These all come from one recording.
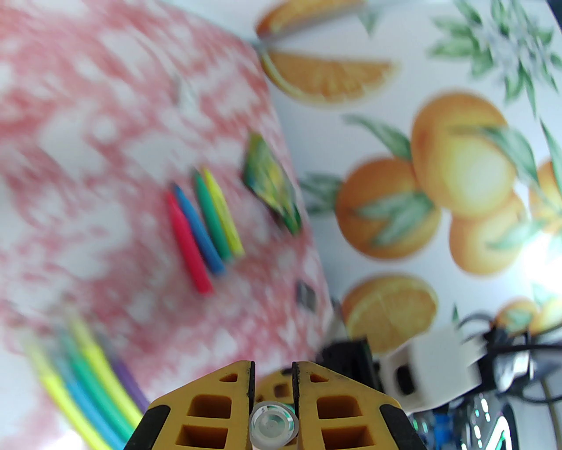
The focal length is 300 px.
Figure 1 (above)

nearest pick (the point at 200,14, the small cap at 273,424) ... the small cap at 273,424
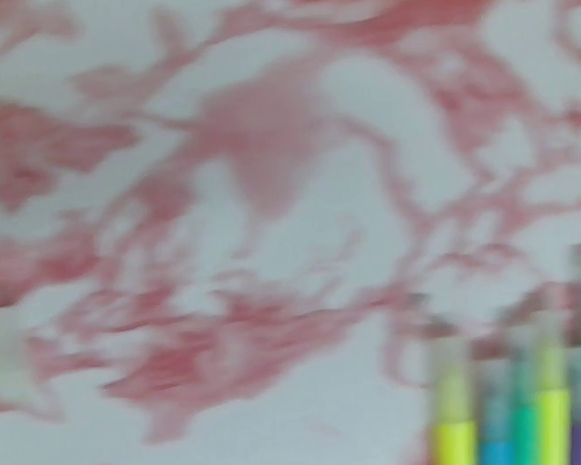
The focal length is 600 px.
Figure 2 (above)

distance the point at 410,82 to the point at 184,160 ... 10.4 cm
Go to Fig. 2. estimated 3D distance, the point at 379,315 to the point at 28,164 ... 15.2 cm
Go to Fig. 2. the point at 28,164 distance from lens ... 21.7 cm
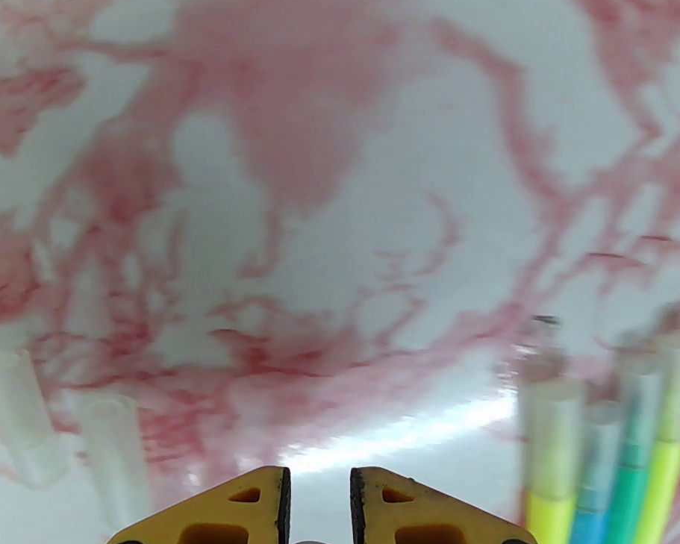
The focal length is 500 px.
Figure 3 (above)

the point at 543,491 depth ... 13.0 cm
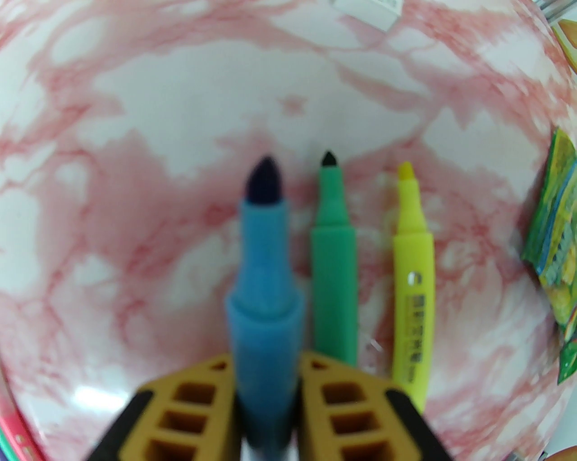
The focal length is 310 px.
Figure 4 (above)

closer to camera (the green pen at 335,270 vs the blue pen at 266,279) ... the blue pen
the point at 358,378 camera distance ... 6.8 cm
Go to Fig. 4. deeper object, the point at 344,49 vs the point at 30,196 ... the point at 344,49
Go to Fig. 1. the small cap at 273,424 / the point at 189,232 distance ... 26.3 cm
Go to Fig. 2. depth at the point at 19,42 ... 22.1 cm
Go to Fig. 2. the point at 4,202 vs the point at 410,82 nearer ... the point at 4,202
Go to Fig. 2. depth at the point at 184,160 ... 23.0 cm
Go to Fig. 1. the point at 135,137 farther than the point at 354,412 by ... 20.9 cm
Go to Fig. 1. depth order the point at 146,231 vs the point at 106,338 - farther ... the point at 146,231
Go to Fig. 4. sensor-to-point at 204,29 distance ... 10.2 cm
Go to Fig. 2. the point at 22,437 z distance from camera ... 20.5 cm
